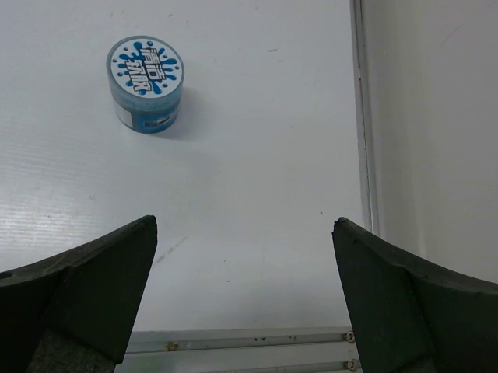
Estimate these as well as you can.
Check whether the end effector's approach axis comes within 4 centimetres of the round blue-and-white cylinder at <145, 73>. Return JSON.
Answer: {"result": false}
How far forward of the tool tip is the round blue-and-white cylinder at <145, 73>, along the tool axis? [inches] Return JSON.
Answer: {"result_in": 6.1}
